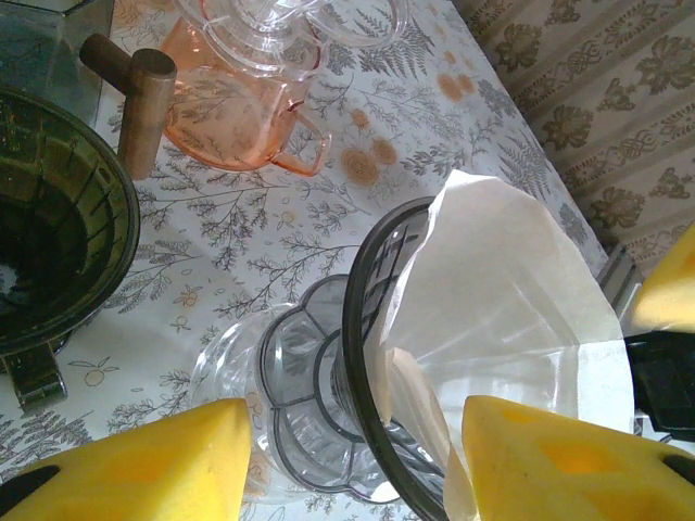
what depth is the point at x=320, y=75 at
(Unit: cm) 39.0 centimeters
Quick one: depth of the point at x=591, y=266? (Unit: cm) 55.9 centimeters
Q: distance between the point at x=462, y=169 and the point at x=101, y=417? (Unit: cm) 39.9 centimeters
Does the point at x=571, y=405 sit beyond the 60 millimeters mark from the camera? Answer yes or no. Yes
